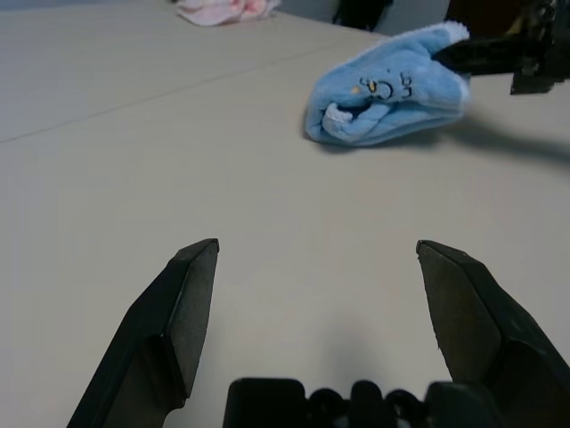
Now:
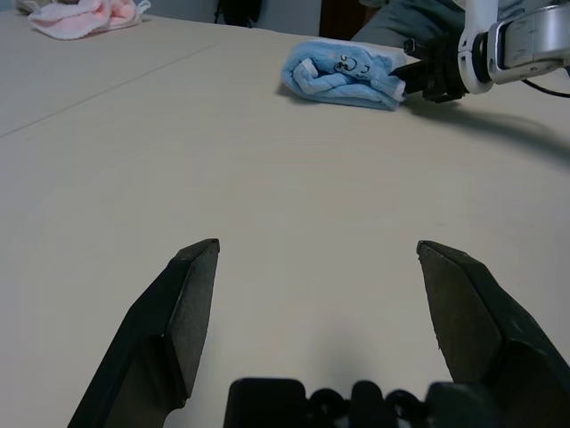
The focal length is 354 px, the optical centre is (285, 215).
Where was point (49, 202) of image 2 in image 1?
[172, 168]
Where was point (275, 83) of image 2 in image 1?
hidden
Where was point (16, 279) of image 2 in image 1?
[139, 229]
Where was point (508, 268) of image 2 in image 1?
out of view
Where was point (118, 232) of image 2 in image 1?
[229, 206]
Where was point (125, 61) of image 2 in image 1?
[250, 51]
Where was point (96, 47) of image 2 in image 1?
[227, 36]
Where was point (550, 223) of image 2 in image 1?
out of view
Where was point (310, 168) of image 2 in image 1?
[421, 182]
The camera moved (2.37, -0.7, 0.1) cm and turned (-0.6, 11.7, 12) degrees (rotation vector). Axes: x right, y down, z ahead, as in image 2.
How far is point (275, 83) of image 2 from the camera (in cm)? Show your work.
Same point in image 1: hidden, so can't triangulate
Estimated depth ≈ 50.6 cm
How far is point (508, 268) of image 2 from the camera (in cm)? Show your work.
Same point in image 1: out of view, so can't triangulate
Estimated depth ≈ 24.4 cm
